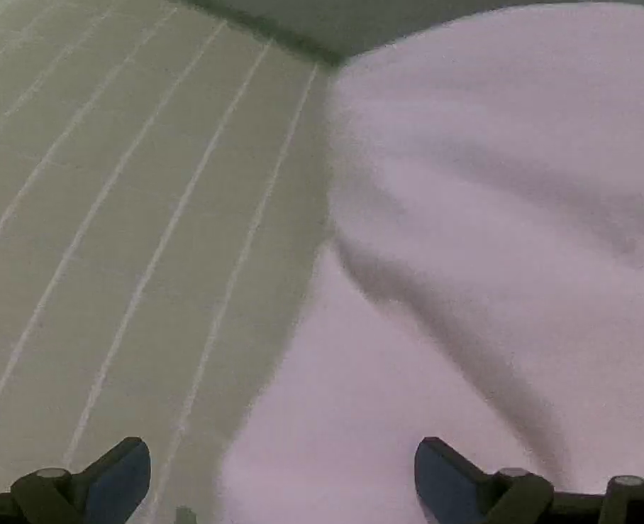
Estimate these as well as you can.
Find the distance between the spot at (232,320) and the camera.
approximately 26.6 cm
How far is the spot at (71,461) from where the picture was taken?
approximately 20.1 cm
Give me the range from the camera to the spot at (79,398).
approximately 21.7 cm
i need the depth for the spot at (228,151)
approximately 32.9 cm
Need the farther of the spot at (203,291) and the spot at (228,75) from the camera.
the spot at (228,75)
Tell me the distance between the spot at (79,398) and the spot at (161,134).
approximately 17.5 cm
How far is the spot at (161,134) from where the picture was taken?
approximately 31.7 cm
Say how far the spot at (71,461) is from the spot at (232,320).
approximately 10.6 cm
